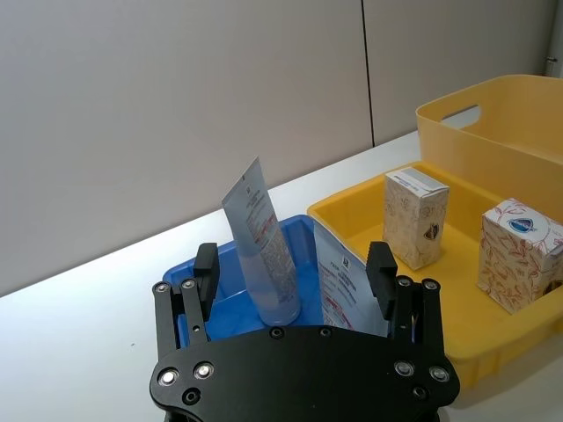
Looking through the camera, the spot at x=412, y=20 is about 55 cm away.
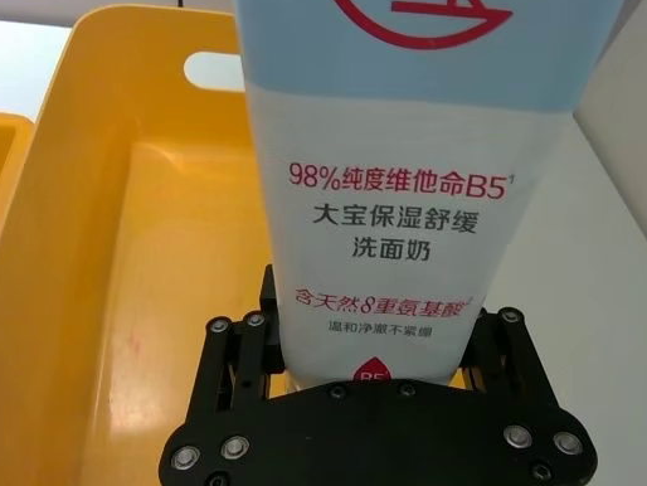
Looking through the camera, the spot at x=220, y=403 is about 13 cm away.
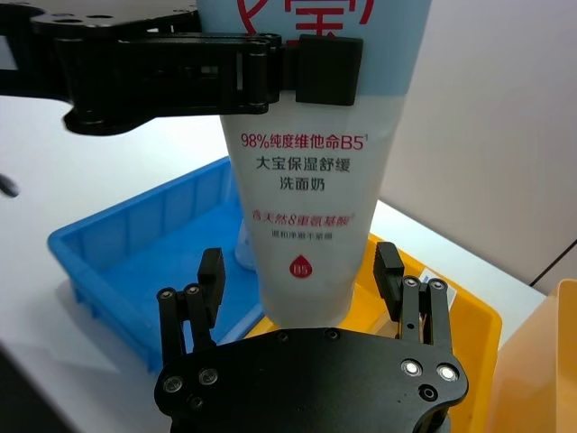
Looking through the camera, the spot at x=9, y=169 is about 43 cm away.
